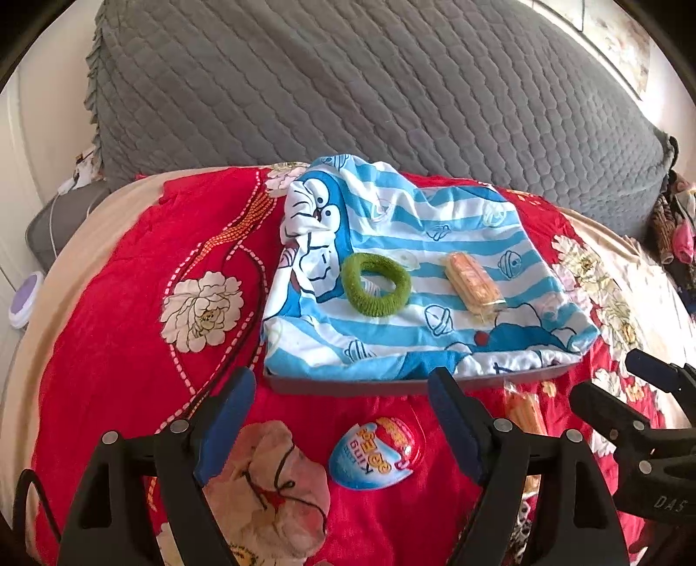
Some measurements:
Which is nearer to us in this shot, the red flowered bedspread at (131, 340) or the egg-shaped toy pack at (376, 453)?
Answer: the egg-shaped toy pack
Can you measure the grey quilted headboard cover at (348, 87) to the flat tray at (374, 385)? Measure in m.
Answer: 0.509 meters
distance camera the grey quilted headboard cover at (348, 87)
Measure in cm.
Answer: 39.6 centimeters
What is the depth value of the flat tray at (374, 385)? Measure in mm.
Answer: 185 millimeters
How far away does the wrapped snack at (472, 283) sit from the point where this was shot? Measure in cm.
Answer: 25.3 centimeters
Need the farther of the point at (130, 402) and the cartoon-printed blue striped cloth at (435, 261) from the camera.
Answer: the cartoon-printed blue striped cloth at (435, 261)
